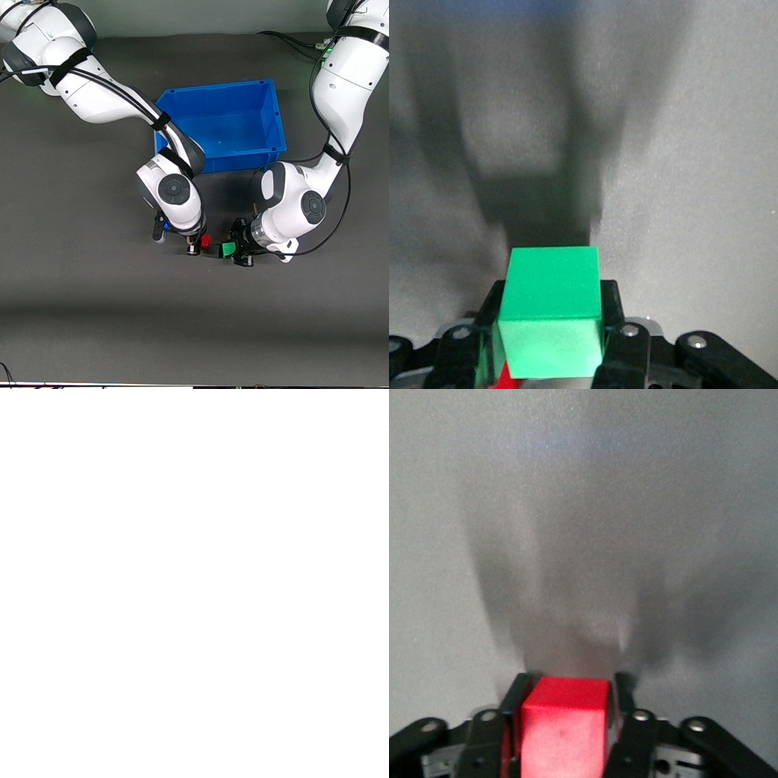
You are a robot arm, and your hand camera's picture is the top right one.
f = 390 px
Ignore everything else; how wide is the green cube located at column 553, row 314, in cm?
The span of the green cube located at column 553, row 314 from edge to edge is 3.4 cm.
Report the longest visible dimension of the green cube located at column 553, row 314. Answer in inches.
The estimate for the length of the green cube located at column 553, row 314 is 1.9 in.
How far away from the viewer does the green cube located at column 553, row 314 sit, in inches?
From the lens, the green cube located at column 553, row 314 is about 5.0 in away.
